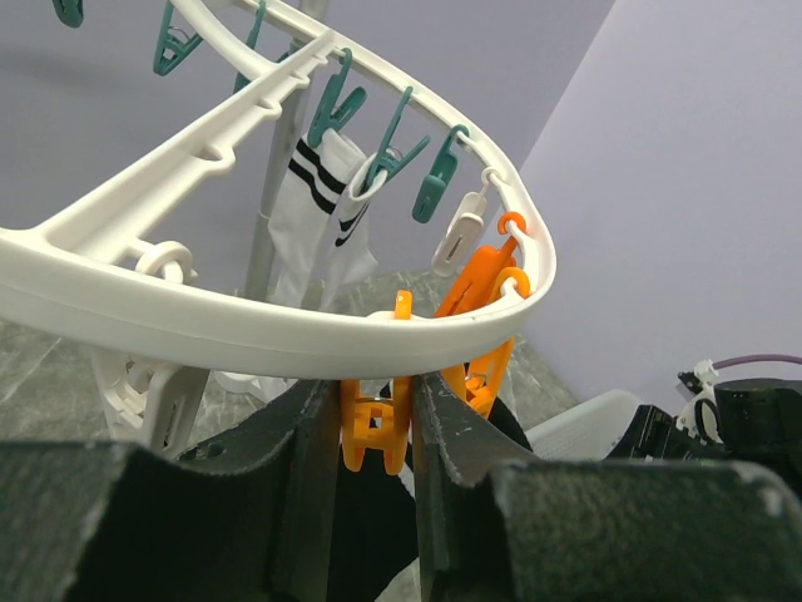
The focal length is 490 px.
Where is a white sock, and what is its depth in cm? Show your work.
Position in the image: (318, 174)
Opposite edges: (276, 204), (325, 226)
Size in pixels = sqrt((325 - 276)^2 + (226 - 204)^2) = 54 px
Real size ≈ 4.5 cm
Distance = focal length * real size / size in pixels = 490 * 4.5 / 54 = 40.8 cm
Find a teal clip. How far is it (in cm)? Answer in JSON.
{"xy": [444, 168], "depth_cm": 31.2}
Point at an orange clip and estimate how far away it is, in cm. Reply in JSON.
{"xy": [389, 438], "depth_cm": 14.0}
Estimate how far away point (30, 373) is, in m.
0.530
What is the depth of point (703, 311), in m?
0.700
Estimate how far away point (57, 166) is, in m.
0.509
